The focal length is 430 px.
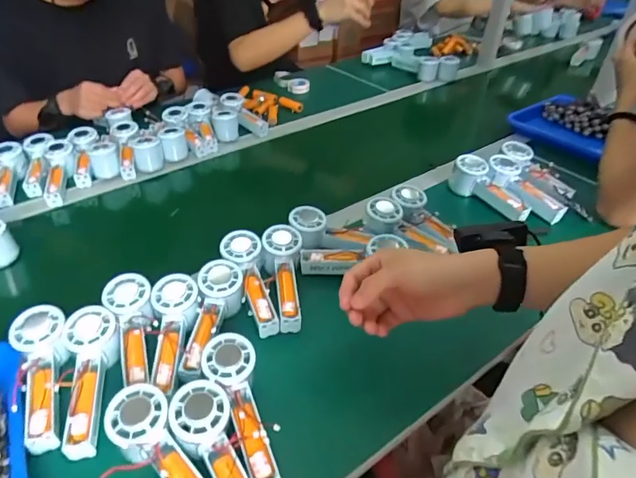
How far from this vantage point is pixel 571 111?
106.9 cm

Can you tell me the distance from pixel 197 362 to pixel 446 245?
1.295 ft

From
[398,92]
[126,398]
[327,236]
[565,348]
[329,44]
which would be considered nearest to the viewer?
[565,348]

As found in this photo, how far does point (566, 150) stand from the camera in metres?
1.011

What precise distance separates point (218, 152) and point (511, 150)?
59.2 centimetres

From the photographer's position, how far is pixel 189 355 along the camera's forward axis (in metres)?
0.495

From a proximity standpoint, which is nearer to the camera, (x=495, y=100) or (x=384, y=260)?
(x=384, y=260)

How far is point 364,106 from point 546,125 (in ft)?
1.434

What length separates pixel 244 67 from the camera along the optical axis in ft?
3.674

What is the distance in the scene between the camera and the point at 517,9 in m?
1.542

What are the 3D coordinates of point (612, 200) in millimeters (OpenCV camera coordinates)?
(491, -68, 759)

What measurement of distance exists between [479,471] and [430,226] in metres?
0.362

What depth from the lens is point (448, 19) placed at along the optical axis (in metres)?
1.635

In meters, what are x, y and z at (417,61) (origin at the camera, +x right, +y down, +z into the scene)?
(0.314, -0.571, 1.357)

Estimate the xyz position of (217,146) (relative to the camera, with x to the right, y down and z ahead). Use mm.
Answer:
(-218, -201, 897)

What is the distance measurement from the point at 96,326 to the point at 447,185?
0.642 metres

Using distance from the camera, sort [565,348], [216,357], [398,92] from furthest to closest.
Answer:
1. [398,92]
2. [216,357]
3. [565,348]

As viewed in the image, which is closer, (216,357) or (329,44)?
(216,357)

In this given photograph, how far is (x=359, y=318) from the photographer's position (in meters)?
0.449

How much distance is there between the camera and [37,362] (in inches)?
18.59

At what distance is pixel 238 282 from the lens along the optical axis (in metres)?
0.556

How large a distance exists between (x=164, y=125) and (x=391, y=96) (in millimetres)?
650
